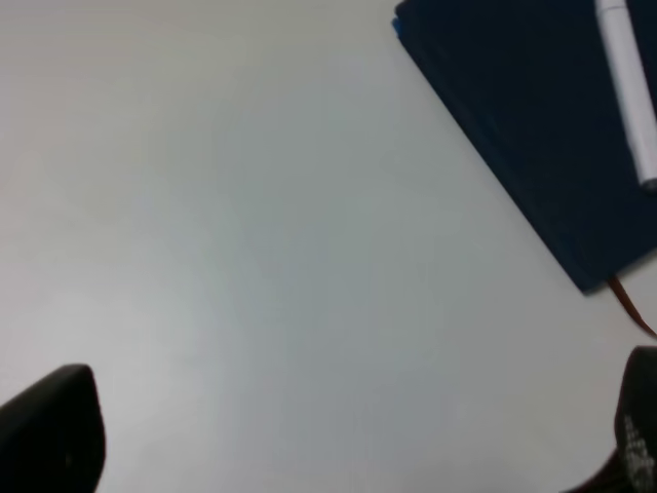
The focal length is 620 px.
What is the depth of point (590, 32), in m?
0.402
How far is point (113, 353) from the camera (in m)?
0.363
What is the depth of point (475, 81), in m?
0.396
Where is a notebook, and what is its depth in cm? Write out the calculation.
Location: (516, 67)
Edges: (484, 157), (608, 70)
Apparent size = √((608 - 484)² + (157 - 70)²) = 151 px
Real size ≈ 9.7 cm
Depth = focal length × real size / apparent size = 620 × 9.7 / 151 = 39.8 cm
